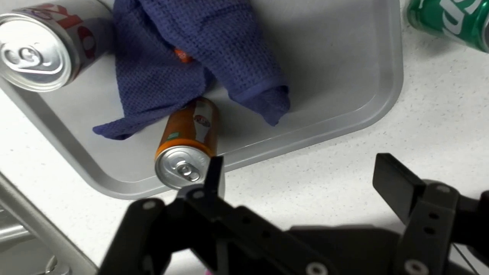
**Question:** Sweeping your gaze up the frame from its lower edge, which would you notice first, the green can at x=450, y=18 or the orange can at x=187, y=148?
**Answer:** the orange can

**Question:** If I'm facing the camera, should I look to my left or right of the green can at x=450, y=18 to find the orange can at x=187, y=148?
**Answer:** right

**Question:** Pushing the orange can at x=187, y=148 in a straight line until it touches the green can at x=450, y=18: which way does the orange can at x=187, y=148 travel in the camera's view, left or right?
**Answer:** right

